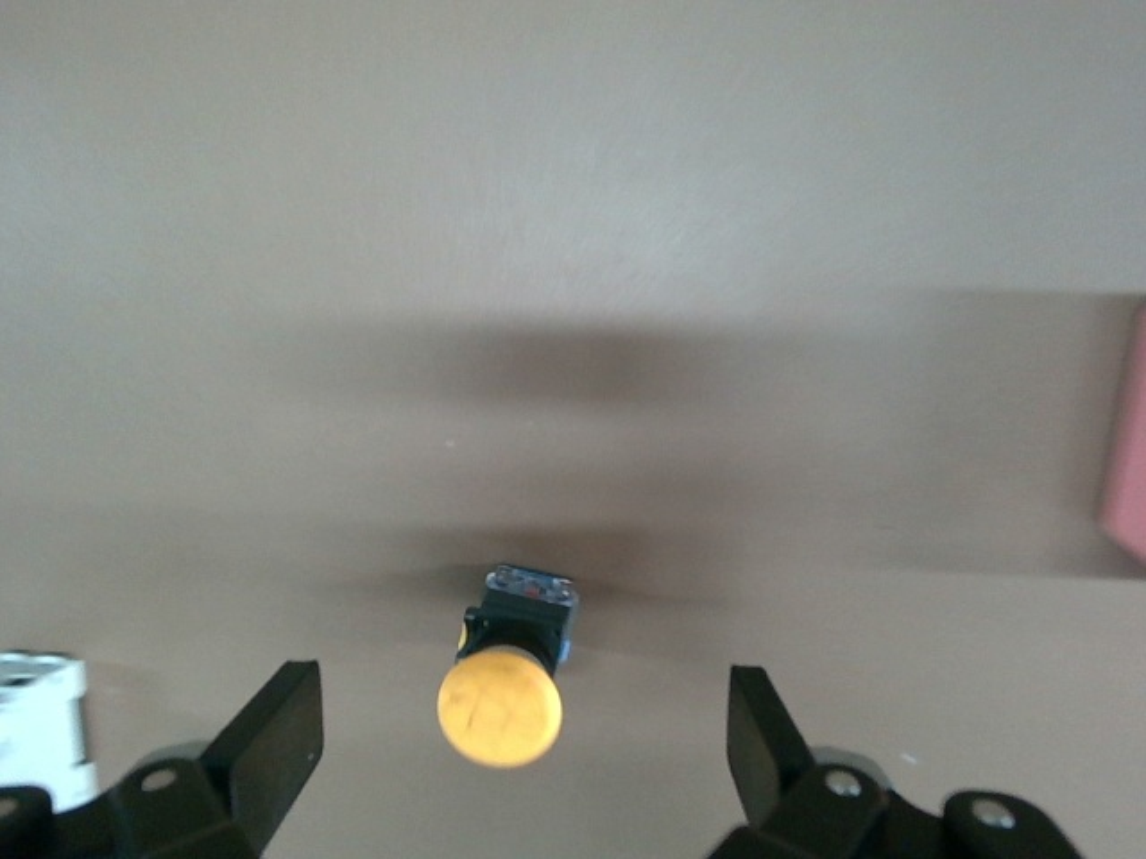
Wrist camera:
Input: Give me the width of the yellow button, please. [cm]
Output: 3.8 centimeters
